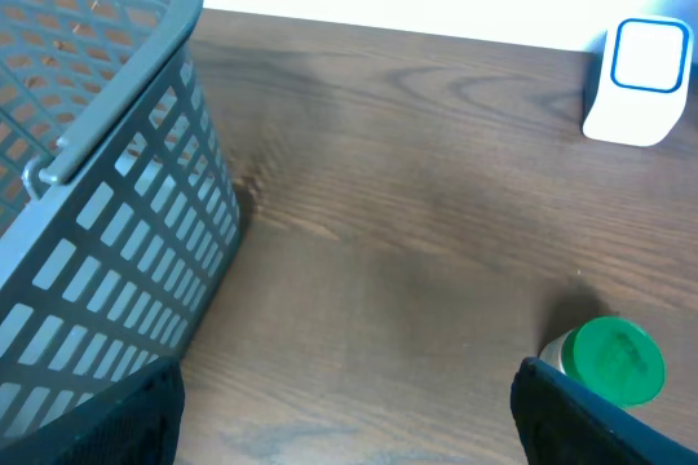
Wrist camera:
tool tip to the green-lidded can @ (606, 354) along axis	17 cm
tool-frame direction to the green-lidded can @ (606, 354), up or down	down
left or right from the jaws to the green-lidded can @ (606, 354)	right
